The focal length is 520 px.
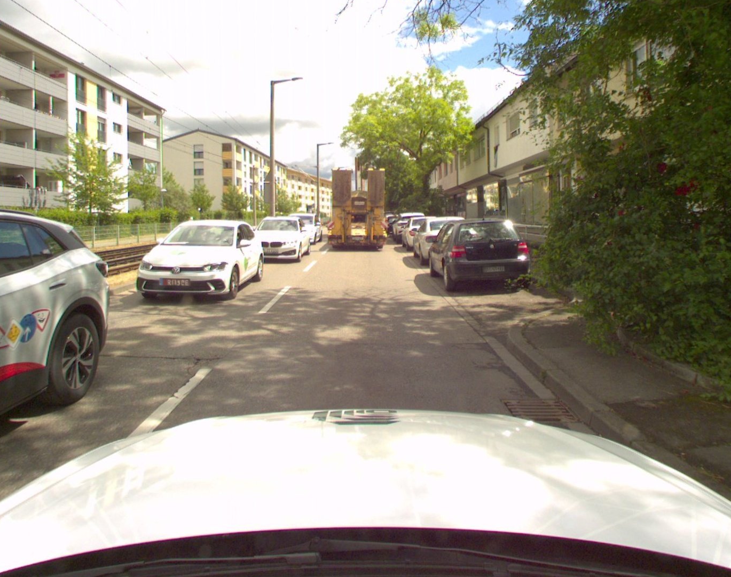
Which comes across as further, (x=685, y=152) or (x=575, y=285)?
(x=575, y=285)

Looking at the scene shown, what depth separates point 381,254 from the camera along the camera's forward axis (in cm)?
2065

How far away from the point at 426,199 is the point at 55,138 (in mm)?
28554

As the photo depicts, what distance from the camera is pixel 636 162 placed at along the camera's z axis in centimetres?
542

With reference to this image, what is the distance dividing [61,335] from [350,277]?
9293 millimetres

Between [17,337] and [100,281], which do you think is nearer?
[17,337]

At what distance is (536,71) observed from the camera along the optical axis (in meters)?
5.41

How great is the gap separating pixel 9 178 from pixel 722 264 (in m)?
39.9

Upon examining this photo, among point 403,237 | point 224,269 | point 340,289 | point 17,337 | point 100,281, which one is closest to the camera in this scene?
point 17,337

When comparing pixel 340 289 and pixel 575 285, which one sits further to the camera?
pixel 340 289

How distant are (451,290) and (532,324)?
419cm

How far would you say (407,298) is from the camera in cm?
995

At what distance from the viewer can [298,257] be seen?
662 inches

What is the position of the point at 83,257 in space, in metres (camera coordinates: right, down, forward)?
(-2.54, -0.28, 4.57)

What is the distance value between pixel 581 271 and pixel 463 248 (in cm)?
487

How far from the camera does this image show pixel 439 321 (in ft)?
25.5

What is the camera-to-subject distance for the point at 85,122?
40166 millimetres

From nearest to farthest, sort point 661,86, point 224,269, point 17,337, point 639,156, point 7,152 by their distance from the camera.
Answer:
1. point 17,337
2. point 661,86
3. point 639,156
4. point 224,269
5. point 7,152

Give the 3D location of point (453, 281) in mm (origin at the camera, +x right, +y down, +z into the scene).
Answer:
(1738, -166, 10551)

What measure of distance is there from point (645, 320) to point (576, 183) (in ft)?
5.47

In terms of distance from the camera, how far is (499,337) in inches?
266

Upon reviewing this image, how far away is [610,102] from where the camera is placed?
183 inches

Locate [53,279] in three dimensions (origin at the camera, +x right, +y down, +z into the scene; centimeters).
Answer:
(-241, -8, 394)
